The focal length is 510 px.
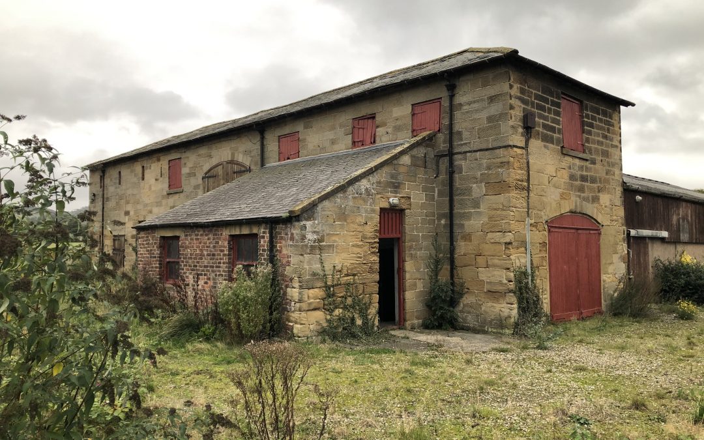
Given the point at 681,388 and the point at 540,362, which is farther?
the point at 540,362

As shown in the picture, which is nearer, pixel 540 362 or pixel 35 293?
pixel 35 293

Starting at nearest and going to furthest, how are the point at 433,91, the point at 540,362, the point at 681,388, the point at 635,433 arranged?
the point at 635,433
the point at 681,388
the point at 540,362
the point at 433,91

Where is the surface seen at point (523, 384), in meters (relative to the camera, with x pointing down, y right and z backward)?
(2.22, 2.32, -6.88)

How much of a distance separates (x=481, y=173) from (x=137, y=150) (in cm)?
1774

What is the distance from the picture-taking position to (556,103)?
40.1ft

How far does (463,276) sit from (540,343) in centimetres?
263

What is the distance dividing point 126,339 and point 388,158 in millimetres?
8606

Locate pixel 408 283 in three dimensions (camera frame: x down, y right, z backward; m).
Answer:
(1.45, 1.28, -11.55)

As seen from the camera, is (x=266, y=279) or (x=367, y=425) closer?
(x=367, y=425)

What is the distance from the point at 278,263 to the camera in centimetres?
997

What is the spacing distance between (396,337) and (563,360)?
328cm

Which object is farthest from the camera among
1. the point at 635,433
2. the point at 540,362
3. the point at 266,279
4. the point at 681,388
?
the point at 266,279

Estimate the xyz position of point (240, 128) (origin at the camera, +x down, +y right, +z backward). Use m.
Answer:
(-3.08, -3.75, -17.12)

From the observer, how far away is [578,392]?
6.52 m

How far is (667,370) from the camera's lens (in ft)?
25.0

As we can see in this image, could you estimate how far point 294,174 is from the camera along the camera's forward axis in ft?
44.2

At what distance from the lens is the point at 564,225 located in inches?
483

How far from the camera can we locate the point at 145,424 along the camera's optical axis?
3131 mm

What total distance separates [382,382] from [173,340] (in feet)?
15.5

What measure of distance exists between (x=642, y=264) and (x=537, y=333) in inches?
314

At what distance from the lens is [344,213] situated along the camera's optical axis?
33.8ft

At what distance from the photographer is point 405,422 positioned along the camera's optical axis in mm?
5324
